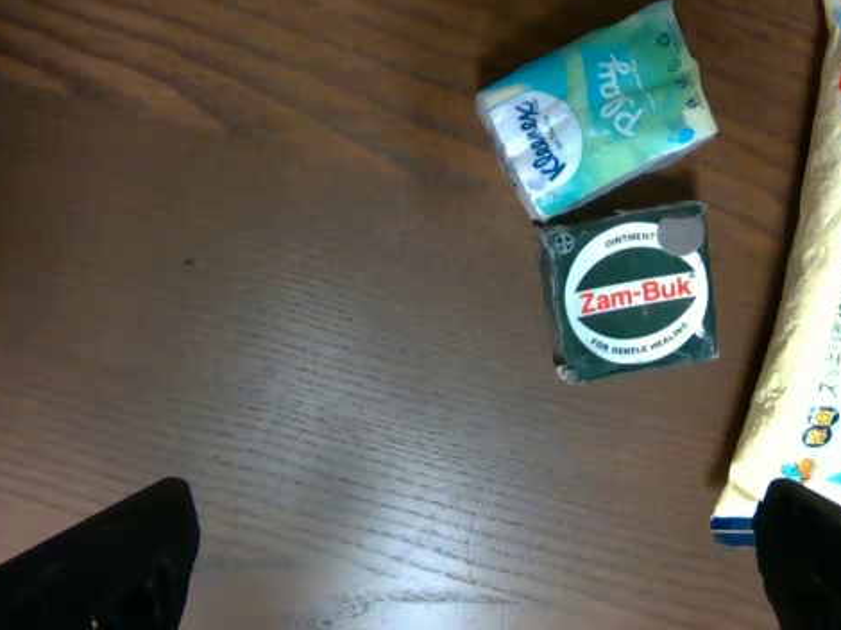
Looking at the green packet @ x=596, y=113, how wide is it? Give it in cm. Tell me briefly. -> The true width of the green packet @ x=596, y=113 is 5.1 centimetres.
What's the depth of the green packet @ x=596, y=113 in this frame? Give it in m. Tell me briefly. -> The z-distance from the camera to the green packet @ x=596, y=113 is 0.203 metres.
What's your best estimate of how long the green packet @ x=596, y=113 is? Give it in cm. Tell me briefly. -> The longest visible dimension of the green packet @ x=596, y=113 is 7.6 centimetres.
